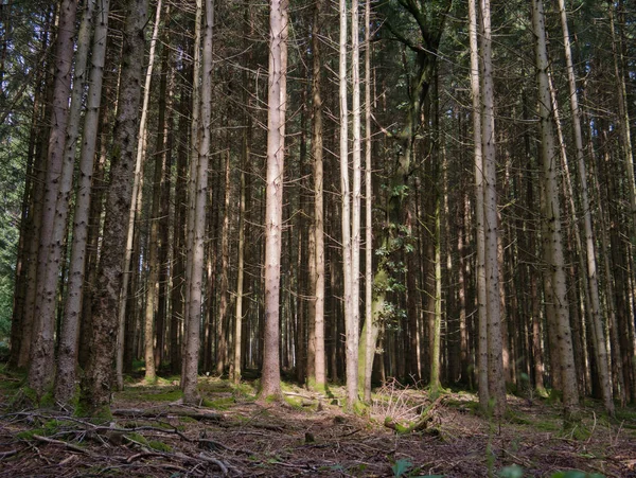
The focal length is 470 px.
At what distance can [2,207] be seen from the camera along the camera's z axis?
19.4 metres

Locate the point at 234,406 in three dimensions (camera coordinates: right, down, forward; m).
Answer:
(-1.67, 3.36, 9.36)

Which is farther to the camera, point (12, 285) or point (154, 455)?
point (12, 285)

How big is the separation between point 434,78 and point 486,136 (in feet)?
23.5

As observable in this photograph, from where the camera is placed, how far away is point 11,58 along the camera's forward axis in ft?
45.4

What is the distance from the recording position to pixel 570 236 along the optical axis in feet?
65.6

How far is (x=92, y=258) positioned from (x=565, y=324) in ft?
47.9

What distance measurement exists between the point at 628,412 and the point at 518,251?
34.1ft

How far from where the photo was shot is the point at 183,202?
58.0 ft

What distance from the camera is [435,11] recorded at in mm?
13219

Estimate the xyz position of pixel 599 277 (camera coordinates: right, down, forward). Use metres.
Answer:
(13.29, 1.80, 22.03)

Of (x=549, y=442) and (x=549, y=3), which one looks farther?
(x=549, y=3)

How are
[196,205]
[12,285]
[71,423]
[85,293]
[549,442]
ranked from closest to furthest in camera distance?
[71,423], [549,442], [196,205], [85,293], [12,285]

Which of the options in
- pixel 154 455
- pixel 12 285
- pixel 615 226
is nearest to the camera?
pixel 154 455

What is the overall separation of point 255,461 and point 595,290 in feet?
33.8

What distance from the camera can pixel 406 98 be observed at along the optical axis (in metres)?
21.1

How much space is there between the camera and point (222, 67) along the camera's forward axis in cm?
1641

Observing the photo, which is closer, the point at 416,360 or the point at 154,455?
the point at 154,455

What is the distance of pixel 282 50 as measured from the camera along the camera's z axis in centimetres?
1116

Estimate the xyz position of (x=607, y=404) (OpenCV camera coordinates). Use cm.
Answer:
(677, 386, 1089)

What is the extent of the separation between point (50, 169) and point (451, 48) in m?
15.0

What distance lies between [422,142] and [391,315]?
9.74 m

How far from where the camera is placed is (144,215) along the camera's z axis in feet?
98.6
